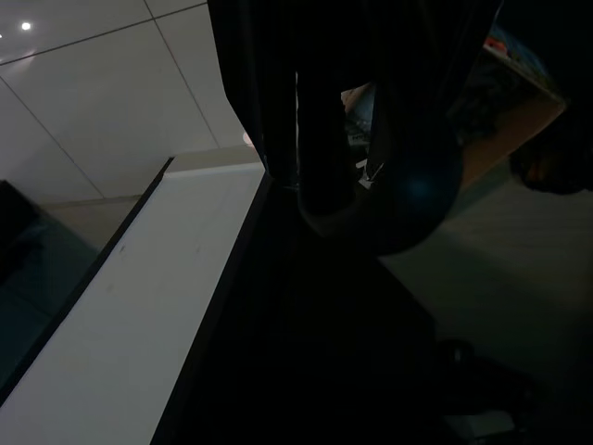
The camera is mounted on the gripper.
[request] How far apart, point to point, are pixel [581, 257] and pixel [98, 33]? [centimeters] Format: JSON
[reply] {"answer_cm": 120}
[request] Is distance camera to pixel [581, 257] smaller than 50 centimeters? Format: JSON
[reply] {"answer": false}
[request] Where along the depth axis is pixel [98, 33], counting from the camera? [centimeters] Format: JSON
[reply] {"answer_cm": 73}
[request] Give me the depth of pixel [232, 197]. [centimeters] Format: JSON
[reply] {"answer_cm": 76}
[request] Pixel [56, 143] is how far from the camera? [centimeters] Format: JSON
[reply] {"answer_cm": 96}
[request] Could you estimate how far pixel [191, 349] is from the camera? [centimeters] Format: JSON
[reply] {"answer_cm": 51}
